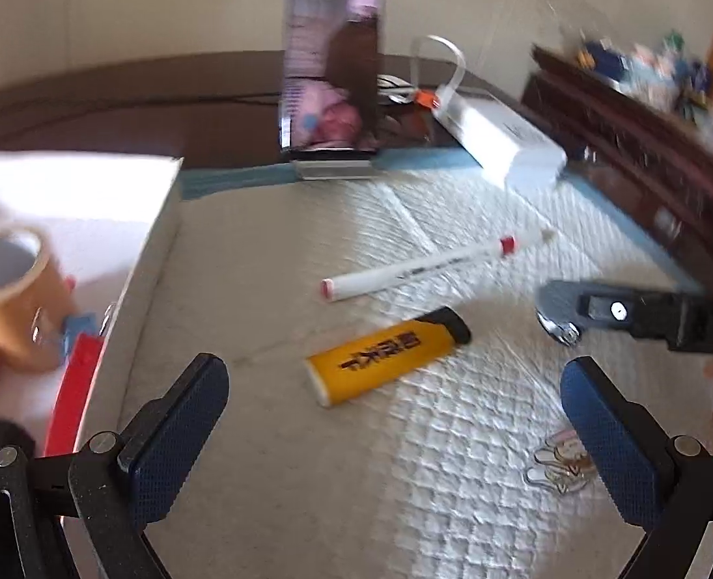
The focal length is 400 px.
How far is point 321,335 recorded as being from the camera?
7.32 inches

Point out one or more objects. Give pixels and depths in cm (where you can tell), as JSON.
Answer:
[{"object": "quilted white mat", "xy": [400, 510], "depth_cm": 13.3}, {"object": "shelf clutter", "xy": [646, 67], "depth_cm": 55.5}, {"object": "white marker", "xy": [424, 266], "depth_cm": 21.8}, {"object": "white box", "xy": [139, 243]}, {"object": "tape roll", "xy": [12, 292]}, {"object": "yellow lighter", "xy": [390, 357], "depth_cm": 16.9}]

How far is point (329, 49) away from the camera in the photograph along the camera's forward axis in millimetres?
250

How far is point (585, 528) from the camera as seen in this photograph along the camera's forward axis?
0.13 metres

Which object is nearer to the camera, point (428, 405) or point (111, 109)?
point (428, 405)

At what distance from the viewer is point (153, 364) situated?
159mm

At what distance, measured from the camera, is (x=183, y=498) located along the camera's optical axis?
0.402ft

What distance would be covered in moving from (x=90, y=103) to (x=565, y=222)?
19.56 inches

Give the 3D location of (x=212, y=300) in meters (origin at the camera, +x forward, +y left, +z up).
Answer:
(0.189, 0.071, -0.007)

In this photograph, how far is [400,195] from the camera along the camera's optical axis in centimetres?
28.1

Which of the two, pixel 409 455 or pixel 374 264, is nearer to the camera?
pixel 409 455

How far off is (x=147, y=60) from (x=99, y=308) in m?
0.48

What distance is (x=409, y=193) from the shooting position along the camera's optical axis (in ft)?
0.94

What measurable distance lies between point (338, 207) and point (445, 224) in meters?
0.07

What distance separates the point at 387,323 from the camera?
197mm

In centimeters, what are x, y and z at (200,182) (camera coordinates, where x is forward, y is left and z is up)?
(25.7, 11.0, 7.2)

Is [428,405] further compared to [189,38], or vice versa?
[189,38]

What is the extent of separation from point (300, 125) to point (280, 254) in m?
0.10
